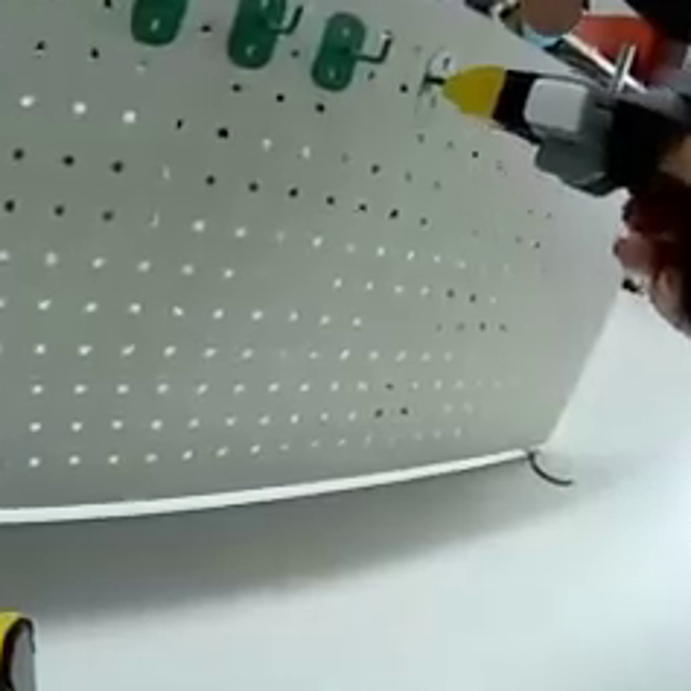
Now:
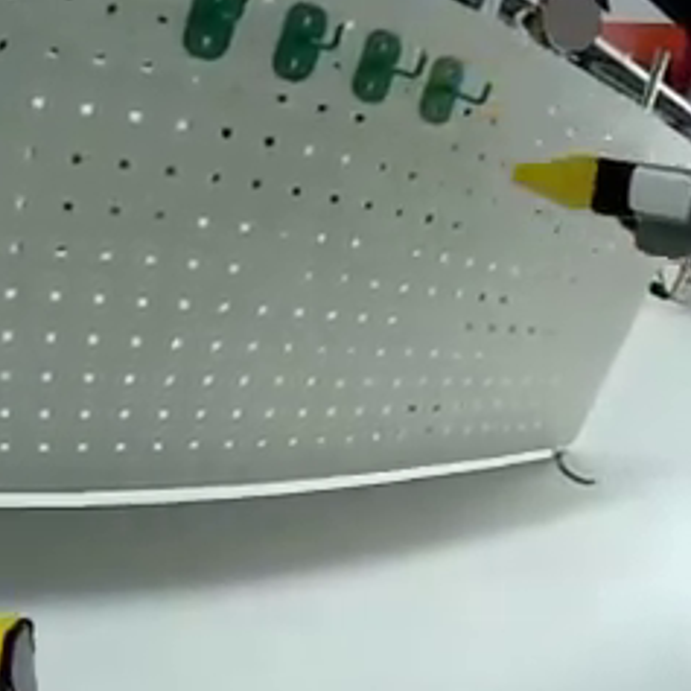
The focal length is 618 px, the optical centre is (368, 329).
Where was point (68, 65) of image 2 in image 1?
[13, 55]
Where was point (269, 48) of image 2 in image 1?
[223, 33]
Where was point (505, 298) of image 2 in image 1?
[475, 296]
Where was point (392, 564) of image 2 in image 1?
[362, 574]
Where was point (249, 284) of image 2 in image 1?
[204, 285]
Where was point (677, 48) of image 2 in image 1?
[643, 41]
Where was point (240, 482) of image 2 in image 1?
[201, 492]
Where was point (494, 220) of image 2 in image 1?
[462, 214]
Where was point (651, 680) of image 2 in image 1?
[635, 687]
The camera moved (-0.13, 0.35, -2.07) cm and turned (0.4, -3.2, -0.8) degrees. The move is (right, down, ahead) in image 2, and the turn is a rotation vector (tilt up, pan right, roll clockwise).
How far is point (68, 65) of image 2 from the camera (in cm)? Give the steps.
Match in image 1: (13, 55)
Lens distortion: too large to triangulate
Estimated depth ≈ 25.4 cm
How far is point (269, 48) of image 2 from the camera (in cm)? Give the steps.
Match in image 1: (223, 33)
Lens distortion: too large to triangulate
Estimated depth ≈ 30.2 cm
